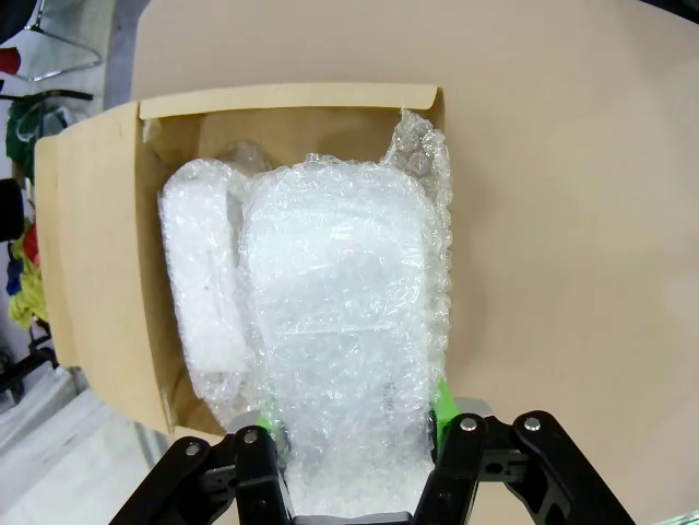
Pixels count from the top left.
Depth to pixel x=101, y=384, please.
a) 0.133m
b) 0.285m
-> b)
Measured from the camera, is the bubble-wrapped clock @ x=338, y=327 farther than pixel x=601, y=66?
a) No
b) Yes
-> a)
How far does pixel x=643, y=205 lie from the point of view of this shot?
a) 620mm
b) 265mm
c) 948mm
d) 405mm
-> b)
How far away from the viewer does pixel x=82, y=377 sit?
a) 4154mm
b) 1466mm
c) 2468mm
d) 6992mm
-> b)
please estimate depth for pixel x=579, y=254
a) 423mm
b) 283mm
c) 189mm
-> b)
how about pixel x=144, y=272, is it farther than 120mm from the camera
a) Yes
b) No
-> a)
